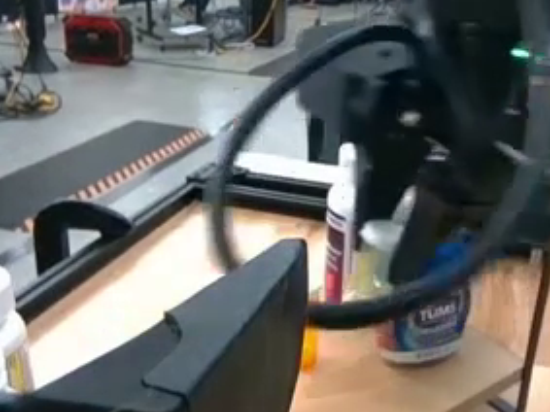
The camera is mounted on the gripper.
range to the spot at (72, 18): 5.06 m.
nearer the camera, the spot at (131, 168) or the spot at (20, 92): The spot at (131, 168).
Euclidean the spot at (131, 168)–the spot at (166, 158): 0.19 m.
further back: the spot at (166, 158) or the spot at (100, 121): The spot at (100, 121).
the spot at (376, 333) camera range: 0.44 m.
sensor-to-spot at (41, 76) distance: 4.66 m.
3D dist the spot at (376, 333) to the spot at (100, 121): 3.66 m.
